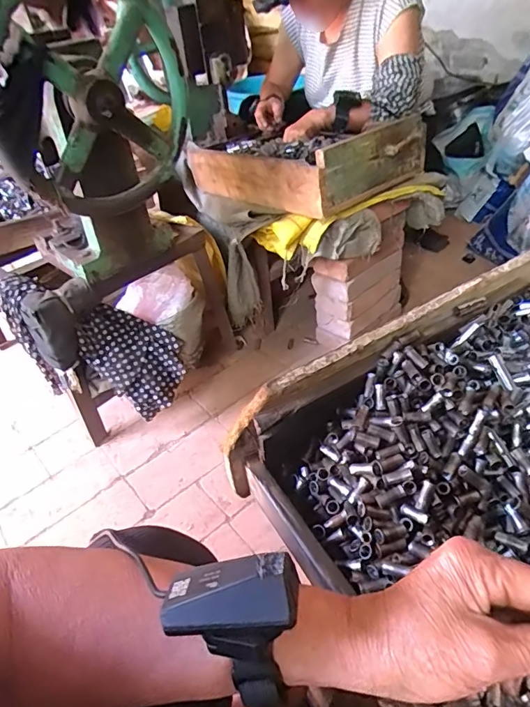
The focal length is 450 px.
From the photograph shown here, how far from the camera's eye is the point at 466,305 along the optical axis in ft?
1.636

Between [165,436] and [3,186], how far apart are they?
719 mm

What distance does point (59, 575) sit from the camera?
0.906 ft

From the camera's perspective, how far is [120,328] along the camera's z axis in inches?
37.62

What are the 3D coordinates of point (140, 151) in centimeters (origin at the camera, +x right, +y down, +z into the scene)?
(-30.1, -48.8, 109.9)

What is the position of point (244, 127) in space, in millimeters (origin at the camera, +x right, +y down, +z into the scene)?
(-60, -661, 1331)

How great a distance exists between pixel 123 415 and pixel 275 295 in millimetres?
516

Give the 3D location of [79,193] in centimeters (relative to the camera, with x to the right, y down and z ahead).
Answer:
(-30.9, -26.6, 75.7)

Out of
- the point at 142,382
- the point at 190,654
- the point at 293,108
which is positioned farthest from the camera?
the point at 293,108

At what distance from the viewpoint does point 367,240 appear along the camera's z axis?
1.024 m

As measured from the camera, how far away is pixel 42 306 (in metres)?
0.840

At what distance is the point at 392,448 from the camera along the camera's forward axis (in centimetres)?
41.5

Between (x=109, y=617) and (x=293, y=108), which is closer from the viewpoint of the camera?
(x=109, y=617)

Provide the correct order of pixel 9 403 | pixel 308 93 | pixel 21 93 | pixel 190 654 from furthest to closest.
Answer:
pixel 308 93 > pixel 9 403 > pixel 21 93 > pixel 190 654

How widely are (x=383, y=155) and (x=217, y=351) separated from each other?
622 mm

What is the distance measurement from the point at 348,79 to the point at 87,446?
1248mm

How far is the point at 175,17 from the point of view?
3.443 feet

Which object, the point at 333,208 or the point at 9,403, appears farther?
the point at 9,403

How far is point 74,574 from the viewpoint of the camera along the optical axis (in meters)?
0.278

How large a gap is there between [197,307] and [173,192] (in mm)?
373

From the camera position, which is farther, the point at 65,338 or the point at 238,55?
the point at 238,55

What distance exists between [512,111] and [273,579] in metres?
1.800

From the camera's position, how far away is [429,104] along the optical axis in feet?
4.696
